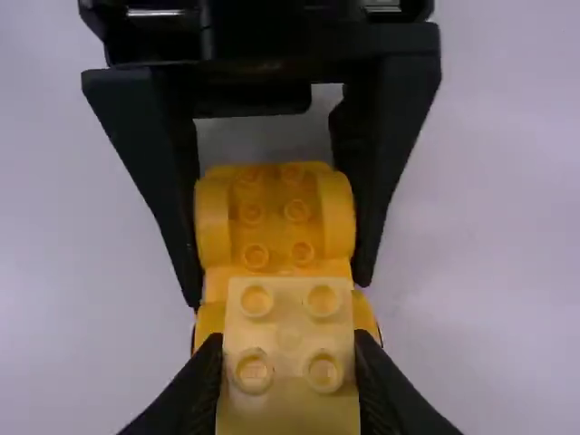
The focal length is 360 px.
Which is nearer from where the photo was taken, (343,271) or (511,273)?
(343,271)

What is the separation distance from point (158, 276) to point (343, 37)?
4.44 inches

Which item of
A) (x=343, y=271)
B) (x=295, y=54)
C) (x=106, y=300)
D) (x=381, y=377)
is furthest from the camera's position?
(x=106, y=300)

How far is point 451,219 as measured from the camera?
0.522 feet

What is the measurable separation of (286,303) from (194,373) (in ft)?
0.10

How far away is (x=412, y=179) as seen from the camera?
0.17 m

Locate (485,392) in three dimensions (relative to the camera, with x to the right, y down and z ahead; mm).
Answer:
(73, 64, 132)

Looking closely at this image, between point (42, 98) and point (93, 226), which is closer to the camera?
point (93, 226)

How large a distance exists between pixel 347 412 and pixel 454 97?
16.8 centimetres

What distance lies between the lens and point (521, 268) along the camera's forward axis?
0.495 feet

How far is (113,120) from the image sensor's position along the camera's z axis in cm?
9.7

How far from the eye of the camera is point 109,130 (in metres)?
0.10

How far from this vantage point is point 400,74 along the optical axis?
0.331 ft

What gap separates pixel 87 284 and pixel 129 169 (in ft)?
0.23

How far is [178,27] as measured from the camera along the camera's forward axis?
10.0cm

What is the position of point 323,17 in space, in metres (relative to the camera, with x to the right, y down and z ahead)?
(0.009, -0.057, 0.098)

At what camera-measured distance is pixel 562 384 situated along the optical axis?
0.438ft
